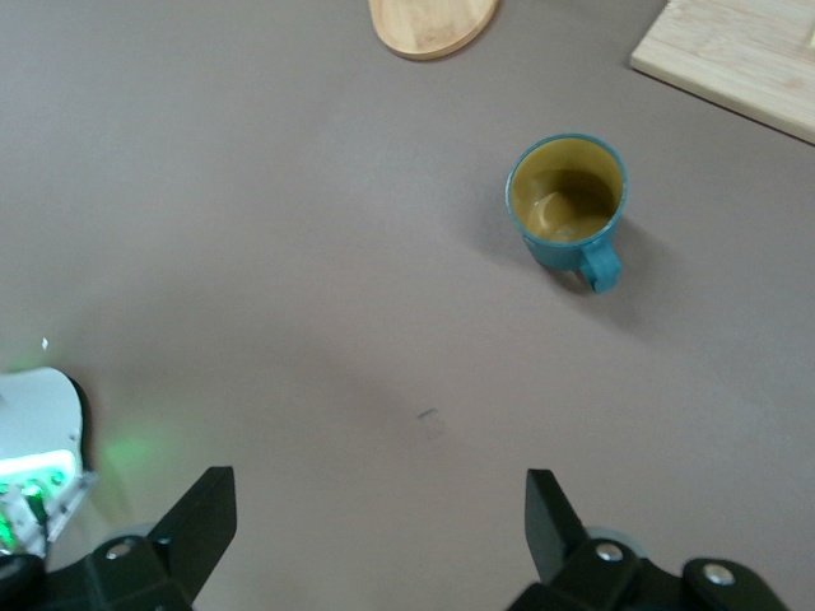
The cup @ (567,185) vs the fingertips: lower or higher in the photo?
higher

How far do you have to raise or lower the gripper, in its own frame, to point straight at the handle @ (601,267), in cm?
up 7.6 centimeters

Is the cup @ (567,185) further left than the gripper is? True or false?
false

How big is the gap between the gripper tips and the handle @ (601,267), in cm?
about 24.6 centimeters

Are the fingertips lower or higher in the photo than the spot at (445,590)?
higher

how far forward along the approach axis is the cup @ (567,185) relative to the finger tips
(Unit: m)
about 0.271 meters

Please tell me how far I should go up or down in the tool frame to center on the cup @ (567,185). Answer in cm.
up 14.7 centimeters

